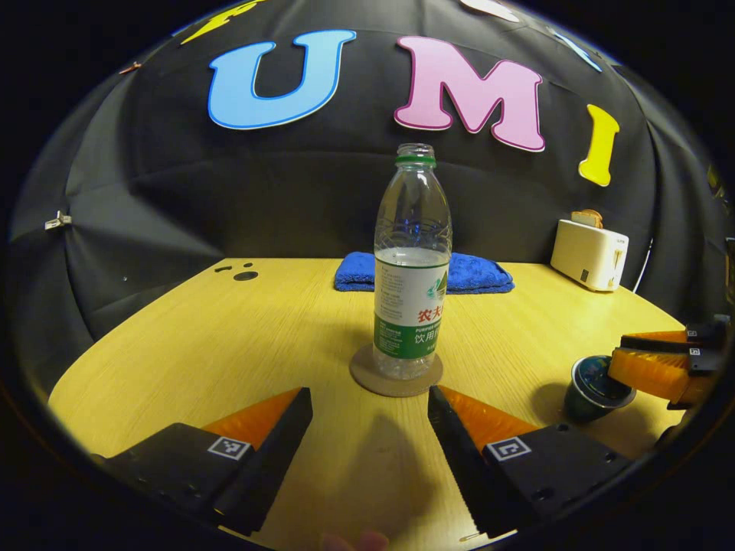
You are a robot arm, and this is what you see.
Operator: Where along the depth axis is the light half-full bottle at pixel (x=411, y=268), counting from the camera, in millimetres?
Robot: approx. 170 millimetres
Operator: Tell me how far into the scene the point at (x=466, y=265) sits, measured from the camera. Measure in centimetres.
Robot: approx. 46.9 centimetres
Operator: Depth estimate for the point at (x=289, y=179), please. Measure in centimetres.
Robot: approx. 43.7 centimetres
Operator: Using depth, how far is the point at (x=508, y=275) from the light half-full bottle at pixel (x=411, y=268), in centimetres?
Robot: approx. 33.9 centimetres
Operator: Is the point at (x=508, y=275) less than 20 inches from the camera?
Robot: yes
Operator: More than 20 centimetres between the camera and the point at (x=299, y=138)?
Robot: yes
